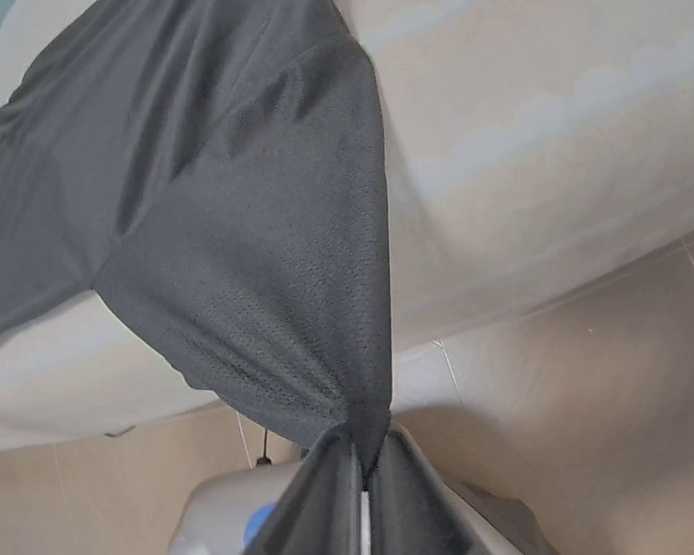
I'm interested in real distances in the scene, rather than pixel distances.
The estimated distance from pixel (271, 30) to pixel (99, 294) is 179 mm.
Comparing how far pixel (271, 30) and pixel (463, 170) are from the camera, the farther is pixel (271, 30).
The 3D distance between pixel (47, 30) and pixel (324, 109) comes to 655 mm.
Measured from the camera, the farther of pixel (106, 464) and pixel (324, 109) is pixel (106, 464).
When pixel (47, 30) and pixel (648, 73) are compared by distance to the camera, the closer is pixel (648, 73).
Pixel (99, 294) sits 191 mm from the camera.
The distance of pixel (648, 73) from pixel (106, 464) is about 1168 mm.
